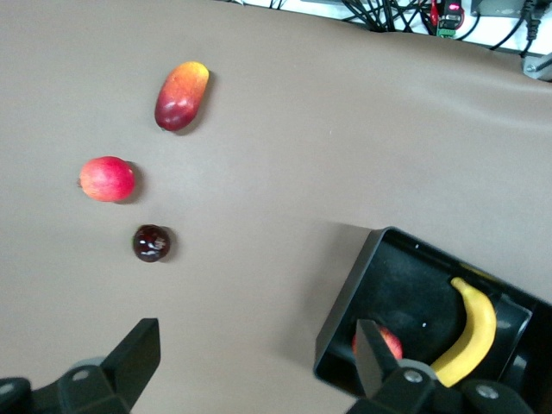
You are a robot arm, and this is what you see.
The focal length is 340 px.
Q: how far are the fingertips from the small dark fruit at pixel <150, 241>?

It measures 41.3 cm.

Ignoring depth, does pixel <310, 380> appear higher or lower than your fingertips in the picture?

In the picture, pixel <310, 380> appears lower than the fingertips.

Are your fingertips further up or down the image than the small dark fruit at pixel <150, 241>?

In the image, the fingertips appear further down.

